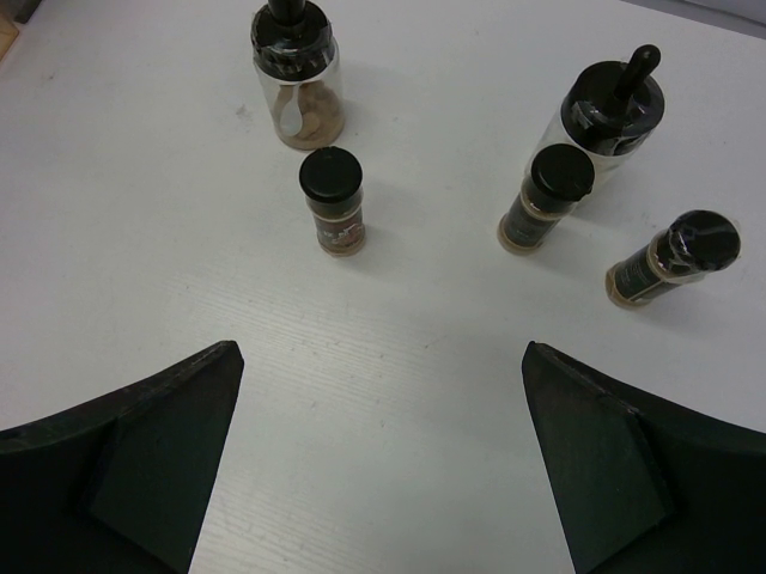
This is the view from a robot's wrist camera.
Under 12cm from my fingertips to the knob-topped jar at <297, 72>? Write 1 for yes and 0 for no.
0
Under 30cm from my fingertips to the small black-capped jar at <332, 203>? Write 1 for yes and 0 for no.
1
